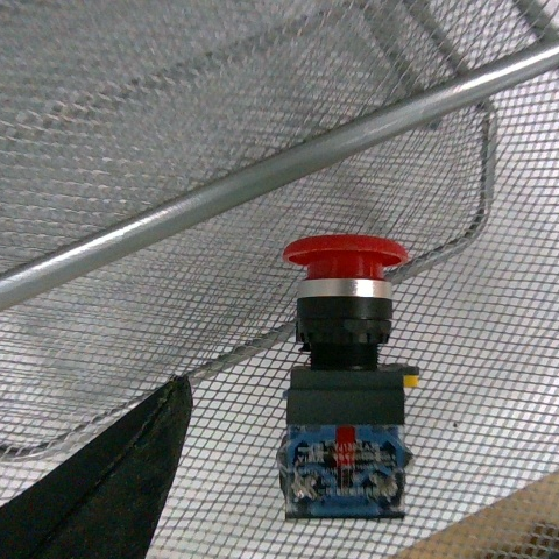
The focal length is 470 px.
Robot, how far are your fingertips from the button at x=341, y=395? 0.022 metres
